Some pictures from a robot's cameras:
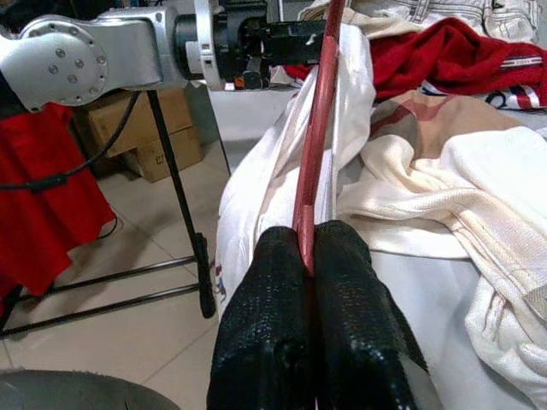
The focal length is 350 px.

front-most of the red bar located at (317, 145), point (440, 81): the red bar located at (317, 145)
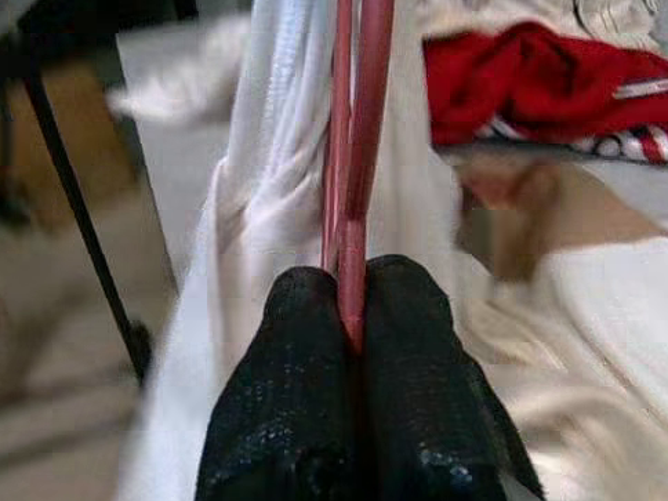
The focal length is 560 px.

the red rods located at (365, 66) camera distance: 7.5 cm
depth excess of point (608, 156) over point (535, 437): 17.8 cm
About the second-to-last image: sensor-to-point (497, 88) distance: 35.9 cm
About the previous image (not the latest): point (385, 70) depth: 39.6 cm
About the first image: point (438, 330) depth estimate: 15.8 cm
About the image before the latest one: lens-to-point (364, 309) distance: 6.0 cm
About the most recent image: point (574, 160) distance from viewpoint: 38.4 cm
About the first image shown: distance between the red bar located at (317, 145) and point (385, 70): 35.2 cm
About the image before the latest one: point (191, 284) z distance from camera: 108.7 cm
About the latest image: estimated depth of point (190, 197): 37.3 cm
